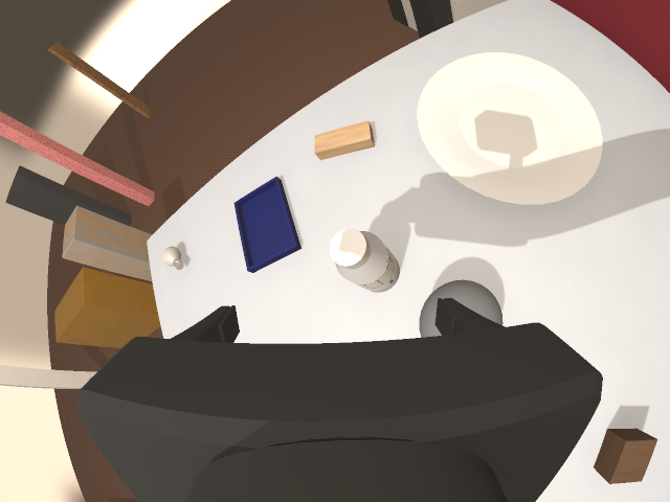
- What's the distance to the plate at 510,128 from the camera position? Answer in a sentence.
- The plate at 510,128 lies at roughly 293 millimetres from the camera.
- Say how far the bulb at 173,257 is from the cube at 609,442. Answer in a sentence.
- The actual distance between the bulb at 173,257 and the cube at 609,442 is close to 613 millimetres.
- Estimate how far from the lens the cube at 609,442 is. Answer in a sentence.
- Looking through the camera, the cube at 609,442 is about 160 millimetres away.
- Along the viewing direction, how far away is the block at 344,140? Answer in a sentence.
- The distance from the camera to the block at 344,140 is 357 millimetres.
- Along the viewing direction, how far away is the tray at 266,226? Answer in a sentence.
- From where the picture was taken, the tray at 266,226 is about 388 millimetres away.
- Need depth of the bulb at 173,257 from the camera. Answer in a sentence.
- The distance between the lens and the bulb at 173,257 is 421 millimetres.
